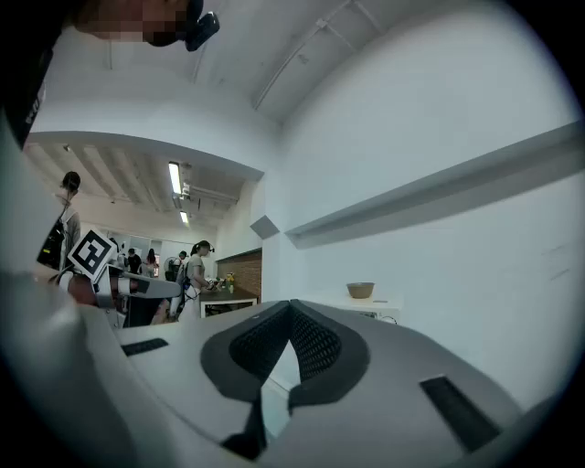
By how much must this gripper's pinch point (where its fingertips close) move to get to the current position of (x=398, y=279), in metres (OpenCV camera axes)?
(0.558, 0.185, 0.478)

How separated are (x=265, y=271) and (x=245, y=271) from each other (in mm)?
1263

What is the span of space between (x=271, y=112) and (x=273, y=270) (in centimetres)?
215.3

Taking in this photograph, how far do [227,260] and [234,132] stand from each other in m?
3.347

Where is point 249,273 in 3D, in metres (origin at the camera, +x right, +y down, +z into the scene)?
(-0.725, 0.716, 2.304)

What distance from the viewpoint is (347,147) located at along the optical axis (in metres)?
0.798

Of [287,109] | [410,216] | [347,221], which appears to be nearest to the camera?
[410,216]

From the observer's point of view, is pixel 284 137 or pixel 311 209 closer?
pixel 311 209

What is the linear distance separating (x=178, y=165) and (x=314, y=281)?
3.049 m

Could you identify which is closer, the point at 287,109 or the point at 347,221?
the point at 347,221

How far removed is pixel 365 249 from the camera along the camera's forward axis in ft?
2.530

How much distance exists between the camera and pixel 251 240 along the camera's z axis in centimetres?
203.6

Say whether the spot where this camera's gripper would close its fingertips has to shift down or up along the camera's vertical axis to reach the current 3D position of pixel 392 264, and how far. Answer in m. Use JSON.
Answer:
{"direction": "down", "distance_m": 0.115}

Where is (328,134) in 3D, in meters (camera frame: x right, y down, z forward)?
(0.309, -0.798, 0.965)

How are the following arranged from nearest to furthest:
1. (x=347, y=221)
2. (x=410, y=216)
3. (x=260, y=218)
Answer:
(x=410, y=216)
(x=347, y=221)
(x=260, y=218)

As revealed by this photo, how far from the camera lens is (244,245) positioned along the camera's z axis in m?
2.264

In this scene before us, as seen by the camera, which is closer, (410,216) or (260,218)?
(410,216)

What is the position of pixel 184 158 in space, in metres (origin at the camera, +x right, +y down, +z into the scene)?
(-1.127, -0.788, 1.144)

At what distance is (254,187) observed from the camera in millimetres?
1662

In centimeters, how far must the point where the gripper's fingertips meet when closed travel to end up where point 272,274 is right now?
121.0

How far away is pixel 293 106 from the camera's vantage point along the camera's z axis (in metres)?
1.551

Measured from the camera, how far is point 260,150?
1482mm

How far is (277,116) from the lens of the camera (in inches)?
67.22

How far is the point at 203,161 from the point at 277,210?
966mm

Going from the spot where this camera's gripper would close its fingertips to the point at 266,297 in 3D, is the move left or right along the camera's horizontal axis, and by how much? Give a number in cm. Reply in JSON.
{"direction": "left", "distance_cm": 23.2}

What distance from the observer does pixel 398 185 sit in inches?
20.67

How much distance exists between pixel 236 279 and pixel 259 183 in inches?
88.16
